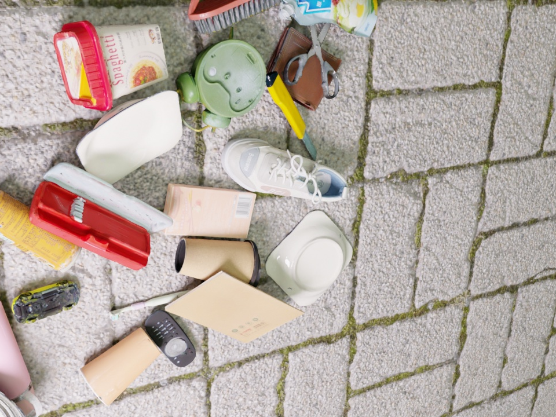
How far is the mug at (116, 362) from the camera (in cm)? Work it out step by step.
Opposite edges: (91, 389), (152, 341)
True size across the line of sight ≈ 13.3 cm
Size in the image = √((152 - 91)² + (389 - 341)²) = 78 px
Focal length ≈ 530 px
Depth = focal length · true size / size in the image = 530 · 13.3 / 78 = 90.4 cm
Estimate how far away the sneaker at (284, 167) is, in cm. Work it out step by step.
Opposite edges: (222, 150), (345, 198)
True size across the line of sight ≈ 22.5 cm
Size in the image = √((345 - 222)² + (198 - 150)²) = 132 px
Depth = focal length · true size / size in the image = 530 · 22.5 / 132 = 90.3 cm
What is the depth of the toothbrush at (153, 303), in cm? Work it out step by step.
Opposite edges: (109, 316), (188, 291)
True size across the line of sight ≈ 14.4 cm
Size in the image = √((188 - 109)² + (316 - 291)²) = 83 px
Depth = focal length · true size / size in the image = 530 · 14.4 / 83 = 92.0 cm
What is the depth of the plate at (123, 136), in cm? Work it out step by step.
Opposite edges: (79, 161), (179, 101)
True size across the line of sight ≈ 16.9 cm
Size in the image = √((179 - 79)² + (161 - 101)²) = 117 px
Depth = focal length · true size / size in the image = 530 · 16.9 / 117 = 76.6 cm
